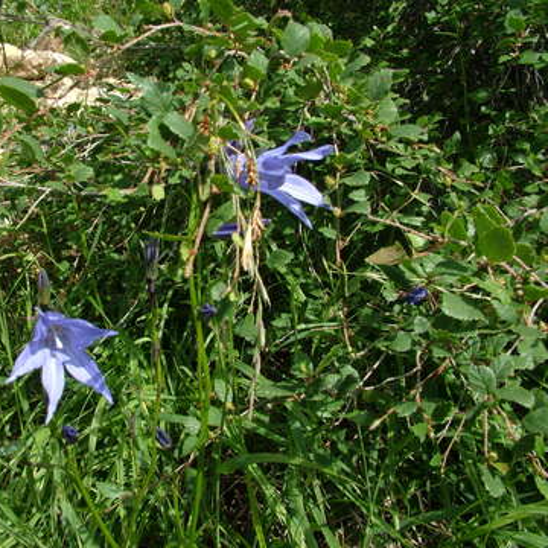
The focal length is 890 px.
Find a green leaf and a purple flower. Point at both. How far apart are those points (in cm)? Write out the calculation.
Green leaf: pixel (460, 308), depth ≈ 37.6 cm
Purple flower: pixel (61, 355), depth ≈ 39.2 cm
Gap across the image ≈ 17.2 cm
Depth gap = 39.2 - 37.6 = 1.6 cm
Straight-line distance = sqrt(gap across the image^2 + depth gap^2) = sqrt(17.2^2 + 1.6^2) = 17.3 cm
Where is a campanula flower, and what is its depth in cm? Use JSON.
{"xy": [280, 174], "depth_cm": 41.8}
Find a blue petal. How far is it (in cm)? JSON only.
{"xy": [52, 385], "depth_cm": 38.7}
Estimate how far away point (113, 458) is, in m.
0.458
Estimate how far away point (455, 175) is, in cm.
47.5
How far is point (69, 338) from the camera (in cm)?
39.3
